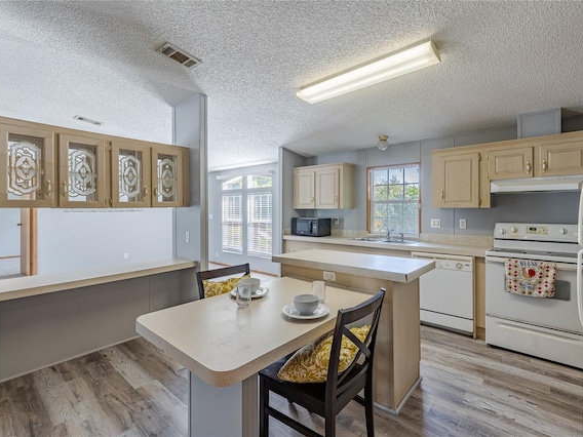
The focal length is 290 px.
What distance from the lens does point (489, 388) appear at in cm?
215

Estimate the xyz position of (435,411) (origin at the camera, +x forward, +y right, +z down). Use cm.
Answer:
(193, 98, 131)

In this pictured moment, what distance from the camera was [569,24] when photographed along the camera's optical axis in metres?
1.71

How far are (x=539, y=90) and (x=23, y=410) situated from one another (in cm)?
472

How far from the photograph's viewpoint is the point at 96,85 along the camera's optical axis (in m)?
3.01

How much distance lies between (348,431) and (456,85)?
9.39 ft

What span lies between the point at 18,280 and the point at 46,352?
26.4 inches

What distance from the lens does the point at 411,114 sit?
3.23 metres

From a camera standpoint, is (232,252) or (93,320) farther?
(232,252)

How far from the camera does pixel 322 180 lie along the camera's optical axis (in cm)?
471

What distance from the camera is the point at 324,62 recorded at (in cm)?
231

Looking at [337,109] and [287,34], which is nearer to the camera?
[287,34]

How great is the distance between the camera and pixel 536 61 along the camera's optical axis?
2.09m

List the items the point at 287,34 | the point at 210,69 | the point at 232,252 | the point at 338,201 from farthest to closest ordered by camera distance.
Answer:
the point at 232,252, the point at 338,201, the point at 210,69, the point at 287,34

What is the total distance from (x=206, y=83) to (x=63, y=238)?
204 inches

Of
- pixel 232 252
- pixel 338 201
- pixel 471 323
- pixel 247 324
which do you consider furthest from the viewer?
pixel 232 252

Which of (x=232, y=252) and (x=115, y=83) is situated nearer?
(x=115, y=83)

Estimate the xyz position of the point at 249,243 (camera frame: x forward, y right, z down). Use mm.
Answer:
(6646, -926, 569)

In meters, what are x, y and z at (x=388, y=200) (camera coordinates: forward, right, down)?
(4.37, 1.48, -0.27)

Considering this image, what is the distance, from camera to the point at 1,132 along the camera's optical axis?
7.34 ft

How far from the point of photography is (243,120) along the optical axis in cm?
378

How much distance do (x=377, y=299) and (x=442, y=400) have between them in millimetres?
1288

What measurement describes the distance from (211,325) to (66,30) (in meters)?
2.34
